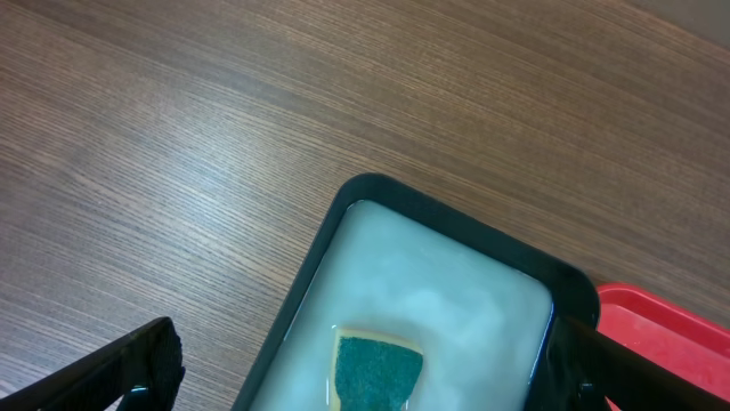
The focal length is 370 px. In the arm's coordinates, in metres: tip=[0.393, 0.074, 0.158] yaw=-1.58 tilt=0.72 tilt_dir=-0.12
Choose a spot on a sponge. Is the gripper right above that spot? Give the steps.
Sponge: pixel (376, 359)
Spot straight below the gripper: (338, 316)
Gap right in the image ≈ 0.022 m
Gap up in the image ≈ -0.024 m
Image right, in the arm's axes = (cos(yaw), sin(yaw)) = (cos(-1.58), sin(-1.58)) = (-0.009, -1.000)
Image up, in the arm's axes = (-sin(yaw), cos(yaw)) = (1.000, -0.009)
Move = gap right × image right + gap up × image up = 0.022 × (-0.009, -1.000) + (-0.024) × (1.000, -0.009) = (-0.024, -0.022) m
Target = tip + move = (0.393, 0.074) + (-0.024, -0.022) = (0.369, 0.052) m
Distance to move = √((-0.024)² + (-0.022)²) = 0.033 m
Lined up (within 0.02 m)? 0.033 ≥ 0.02, so no
